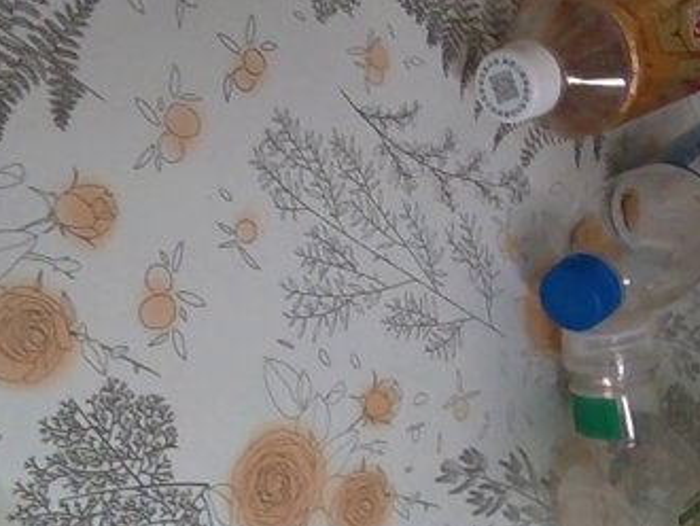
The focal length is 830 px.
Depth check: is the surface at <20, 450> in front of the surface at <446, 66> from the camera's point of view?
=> Yes
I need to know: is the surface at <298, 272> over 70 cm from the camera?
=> No
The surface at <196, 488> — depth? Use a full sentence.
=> The surface at <196, 488> lies at roughly 26.8 cm from the camera.
